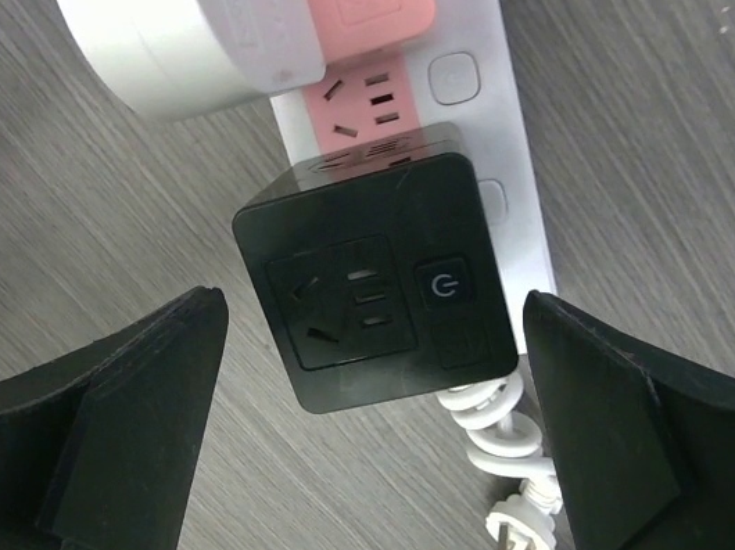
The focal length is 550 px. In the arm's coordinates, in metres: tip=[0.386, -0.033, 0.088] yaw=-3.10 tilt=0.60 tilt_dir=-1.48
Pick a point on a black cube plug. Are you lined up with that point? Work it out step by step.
Black cube plug: at (373, 273)
Spot straight below the gripper: (373, 307)
Error right in the image ≈ 0.002 m
Error up in the image ≈ 0.015 m
Image right, in the arm's axes = (cos(yaw), sin(yaw)) = (cos(-3.10), sin(-3.10)) = (-0.999, -0.042)
Image up, in the arm's axes = (-sin(yaw), cos(yaw)) = (0.042, -0.999)
Move = error right · image right + error up · image up = 0.002 · (-0.999, -0.042) + 0.015 · (0.042, -0.999) = (-0.001, -0.015) m
New position = tip + move = (0.386, -0.033) + (-0.001, -0.015) = (0.385, -0.048) m
Distance to move = √((-0.001)² + (-0.015)²) = 0.015 m
Lined up (within 0.02 m)? 0.015 < 0.02, so yes
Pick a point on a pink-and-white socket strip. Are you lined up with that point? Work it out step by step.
Pink-and-white socket strip: at (495, 72)
Spot straight below the gripper: (373, 307)
Error right in the image ≈ 0.038 m
Error up in the image ≈ 0.062 m
Image right, in the arm's axes = (cos(yaw), sin(yaw)) = (cos(-3.10), sin(-3.10)) = (-0.999, -0.042)
Image up, in the arm's axes = (-sin(yaw), cos(yaw)) = (0.042, -0.999)
Move = error right · image right + error up · image up = 0.038 · (-0.999, -0.042) + 0.062 · (0.042, -0.999) = (-0.035, -0.064) m
New position = tip + move = (0.386, -0.033) + (-0.035, -0.064) = (0.351, -0.097) m
Distance to move = √((-0.035)² + (-0.064)²) = 0.073 m
Lined up (within 0.02 m)? 0.073 ≥ 0.02, so no
